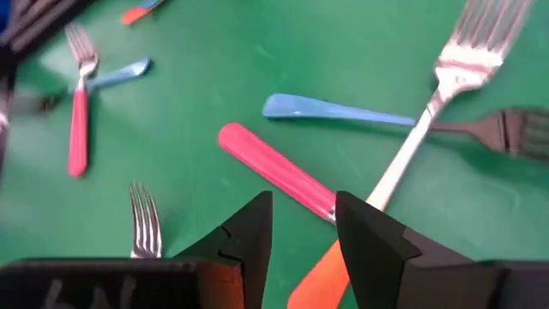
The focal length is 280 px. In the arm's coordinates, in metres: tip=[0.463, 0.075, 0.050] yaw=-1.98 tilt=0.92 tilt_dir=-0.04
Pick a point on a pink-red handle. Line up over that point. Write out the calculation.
Pink-red handle: pixel (276, 172)
Where the gripper would land: (335, 226)
Gap right in the picture ≈ -0.029 m
Gap up in the picture ≈ 0.032 m
Picture right, in the arm's axes = (cos(yaw), sin(yaw)) = (cos(-1.98), sin(-1.98)) = (-0.398, -0.917)
Picture up, in the arm's axes = (-sin(yaw), cos(yaw)) = (0.917, -0.398)
Move = gap right × picture right + gap up × picture up = -0.029 × (-0.398, -0.917) + 0.032 × (0.917, -0.398) = (0.041, 0.014) m
New position = tip + move = (0.463, 0.075) + (0.041, 0.014) = (0.504, 0.089) m
Length of the move = √(0.041² + 0.014²) = 0.043 m
Already lined up (within 0.02 m)? 0.043 ≥ 0.02, so no
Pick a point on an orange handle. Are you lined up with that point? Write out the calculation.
Orange handle: pixel (319, 276)
Where the gripper would land: (335, 226)
Gap right in the picture ≈ -0.009 m
Gap up in the picture ≈ -0.024 m
Picture right, in the arm's axes = (cos(yaw), sin(yaw)) = (cos(-1.98), sin(-1.98)) = (-0.398, -0.917)
Picture up, in the arm's axes = (-sin(yaw), cos(yaw)) = (0.917, -0.398)
Move = gap right × picture right + gap up × picture up = -0.009 × (-0.398, -0.917) + (-0.024) × (0.917, -0.398) = (-0.018, 0.018) m
New position = tip + move = (0.463, 0.075) + (-0.018, 0.018) = (0.445, 0.093) m
Length of the move = √((-0.018)² + 0.018²) = 0.025 m
Lined up (within 0.02 m)? 0.025 ≥ 0.02, so no
